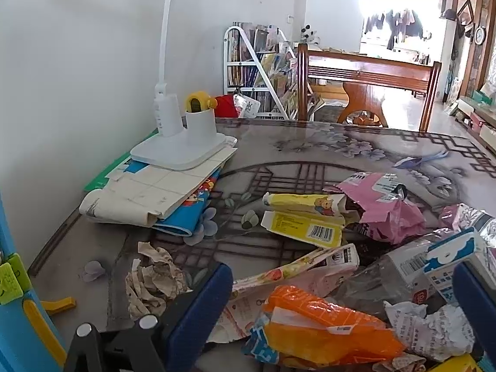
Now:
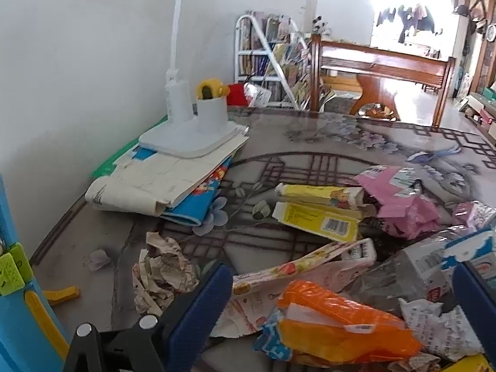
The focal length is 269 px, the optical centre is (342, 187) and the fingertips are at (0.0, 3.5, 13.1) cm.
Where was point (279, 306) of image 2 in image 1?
[265, 310]
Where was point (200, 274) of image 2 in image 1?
[191, 283]
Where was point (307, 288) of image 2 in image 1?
[291, 293]
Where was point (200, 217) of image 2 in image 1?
[191, 227]
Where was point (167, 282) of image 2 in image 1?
[159, 290]
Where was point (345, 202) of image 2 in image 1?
[328, 209]
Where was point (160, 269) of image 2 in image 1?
[152, 277]
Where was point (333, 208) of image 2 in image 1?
[318, 215]
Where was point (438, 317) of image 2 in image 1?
[422, 319]
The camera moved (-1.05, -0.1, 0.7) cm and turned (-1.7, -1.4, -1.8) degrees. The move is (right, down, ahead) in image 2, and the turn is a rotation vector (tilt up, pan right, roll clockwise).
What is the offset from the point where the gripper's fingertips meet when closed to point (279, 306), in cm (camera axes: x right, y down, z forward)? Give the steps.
Same point in image 1: (265, 310)
Lens distortion: too large to triangulate
Estimated depth: about 17.0 cm
Right of the camera: about -4.4 cm
Down from the camera: about 8.2 cm
Offset = (right, down, depth) - fingertips = (-4.4, 8.2, 17.0) - (0.0, 3.5, 13.1) = (-4.4, 4.7, 3.9) cm
Between the fingers? no
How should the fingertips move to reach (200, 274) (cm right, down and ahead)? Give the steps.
Same point in image 1: (191, 283)
Lens distortion: too large to triangulate
Estimated depth: about 25.3 cm
Right of the camera: about -15.6 cm
Down from the camera: about 9.6 cm
Offset = (right, down, depth) - fingertips = (-15.6, 9.6, 25.3) - (0.0, 3.5, 13.1) = (-15.6, 6.1, 12.2) cm
Between the fingers? no
